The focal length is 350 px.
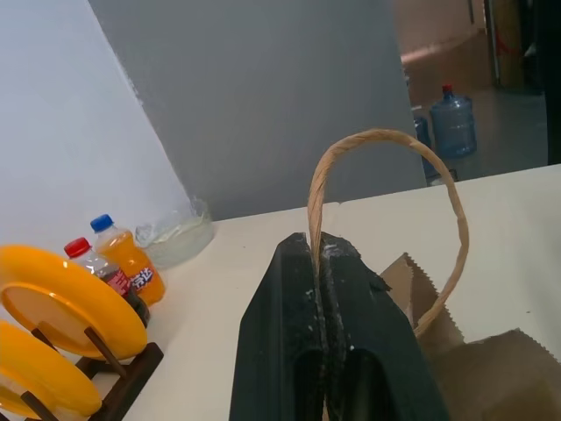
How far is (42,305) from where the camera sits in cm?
34.8

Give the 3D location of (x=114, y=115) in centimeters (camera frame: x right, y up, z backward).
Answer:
(-34.0, 20.2, -69.7)

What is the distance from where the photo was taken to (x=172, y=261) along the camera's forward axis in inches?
24.83

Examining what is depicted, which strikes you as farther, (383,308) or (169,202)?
(169,202)

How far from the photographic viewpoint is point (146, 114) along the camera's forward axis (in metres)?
0.766

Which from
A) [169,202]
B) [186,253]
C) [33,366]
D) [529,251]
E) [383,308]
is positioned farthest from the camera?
[169,202]

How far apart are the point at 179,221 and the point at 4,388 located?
41.8cm

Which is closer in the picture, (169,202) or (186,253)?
(186,253)

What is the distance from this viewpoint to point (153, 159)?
0.769m

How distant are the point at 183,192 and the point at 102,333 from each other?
0.519 meters

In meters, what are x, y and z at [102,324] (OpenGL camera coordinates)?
(-0.179, -0.111, -0.343)

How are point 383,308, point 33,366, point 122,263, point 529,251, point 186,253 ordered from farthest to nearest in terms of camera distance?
1. point 186,253
2. point 122,263
3. point 529,251
4. point 33,366
5. point 383,308

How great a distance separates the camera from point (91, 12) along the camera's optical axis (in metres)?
0.682

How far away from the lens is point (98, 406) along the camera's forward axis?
0.332 metres

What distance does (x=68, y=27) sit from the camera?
2.077 feet

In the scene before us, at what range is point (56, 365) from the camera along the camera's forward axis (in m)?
0.282

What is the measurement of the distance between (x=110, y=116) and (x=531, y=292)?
73.9 centimetres

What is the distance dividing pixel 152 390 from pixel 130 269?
0.184 metres

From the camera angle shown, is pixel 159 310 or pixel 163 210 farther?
pixel 163 210

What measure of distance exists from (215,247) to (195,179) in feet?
0.786

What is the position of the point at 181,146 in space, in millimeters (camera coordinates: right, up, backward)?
(-227, 155, -785)

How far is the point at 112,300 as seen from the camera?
333 mm

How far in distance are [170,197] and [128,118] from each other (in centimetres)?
19.2
